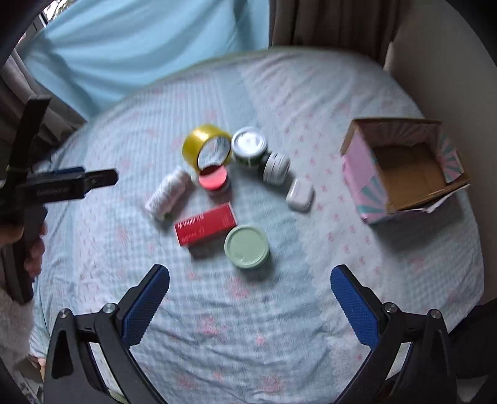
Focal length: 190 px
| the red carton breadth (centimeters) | 4.1 |
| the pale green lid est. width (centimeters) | 7.2 |
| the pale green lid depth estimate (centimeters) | 30.3 |
